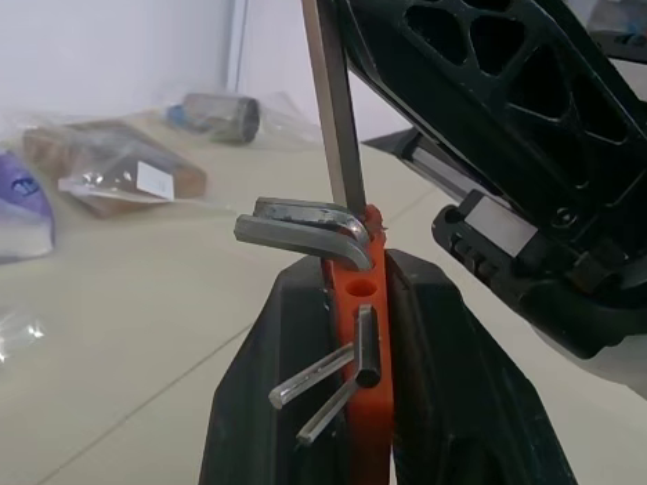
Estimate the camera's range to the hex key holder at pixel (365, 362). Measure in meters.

0.067 meters.

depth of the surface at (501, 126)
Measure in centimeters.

Roughly 7.9 centimeters from the viewpoint.

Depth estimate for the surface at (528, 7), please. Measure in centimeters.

7.2 centimeters.

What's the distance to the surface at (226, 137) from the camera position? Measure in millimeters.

The depth is 684 millimeters.

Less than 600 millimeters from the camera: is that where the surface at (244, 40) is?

No

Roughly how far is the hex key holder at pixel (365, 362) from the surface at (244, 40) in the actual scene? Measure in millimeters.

About 1124 millimeters, straight-line.

